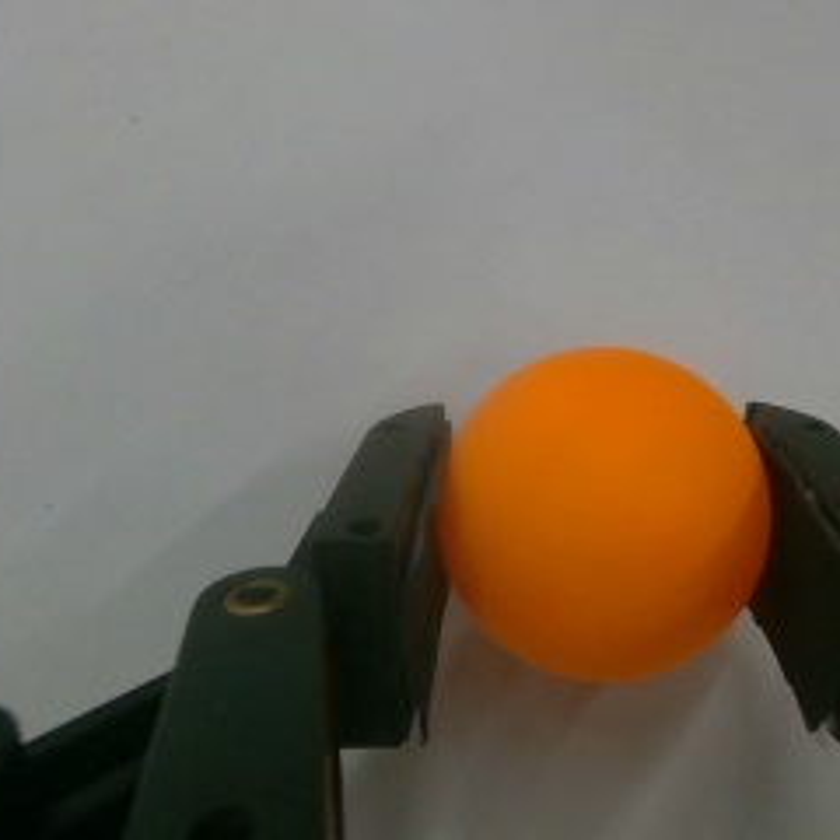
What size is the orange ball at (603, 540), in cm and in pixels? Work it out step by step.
Physical size ≈ 3.4 cm
Edges: (603, 348), (603, 680)
Apparent size = 680 − 348 = 332 px
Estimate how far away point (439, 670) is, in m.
0.11
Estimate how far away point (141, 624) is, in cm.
10.3
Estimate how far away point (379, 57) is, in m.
0.17
